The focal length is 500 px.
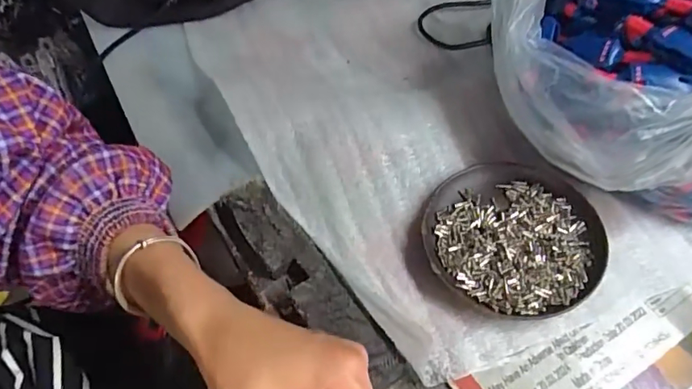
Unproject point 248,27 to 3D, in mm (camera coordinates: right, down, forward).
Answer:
(-100, -172, 517)

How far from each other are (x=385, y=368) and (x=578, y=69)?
0.712ft

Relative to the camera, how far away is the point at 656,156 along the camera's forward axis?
307 millimetres

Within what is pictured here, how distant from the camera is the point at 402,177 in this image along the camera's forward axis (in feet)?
1.25

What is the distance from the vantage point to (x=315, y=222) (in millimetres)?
366

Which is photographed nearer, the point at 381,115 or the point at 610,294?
the point at 610,294

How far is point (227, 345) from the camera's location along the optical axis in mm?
242

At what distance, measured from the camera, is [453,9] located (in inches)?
19.79

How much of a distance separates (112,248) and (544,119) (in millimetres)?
285

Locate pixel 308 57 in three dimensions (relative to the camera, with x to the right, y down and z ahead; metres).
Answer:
(-0.036, -0.130, 0.480)

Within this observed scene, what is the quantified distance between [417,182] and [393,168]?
21 millimetres

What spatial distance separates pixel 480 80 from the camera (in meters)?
0.42

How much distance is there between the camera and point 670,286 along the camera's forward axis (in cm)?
32.6

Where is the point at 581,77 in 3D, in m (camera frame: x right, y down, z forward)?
(0.145, -0.072, 0.309)

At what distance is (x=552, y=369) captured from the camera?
0.30 m

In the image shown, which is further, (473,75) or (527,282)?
(473,75)

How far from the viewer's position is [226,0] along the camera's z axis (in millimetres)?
523

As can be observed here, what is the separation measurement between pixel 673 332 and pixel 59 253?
38.3 centimetres

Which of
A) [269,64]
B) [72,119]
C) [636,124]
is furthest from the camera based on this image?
[269,64]

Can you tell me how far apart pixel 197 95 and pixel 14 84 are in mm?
167

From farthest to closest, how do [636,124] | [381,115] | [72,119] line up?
1. [381,115]
2. [72,119]
3. [636,124]

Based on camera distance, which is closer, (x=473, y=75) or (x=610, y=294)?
(x=610, y=294)

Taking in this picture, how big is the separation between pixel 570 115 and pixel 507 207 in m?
0.08
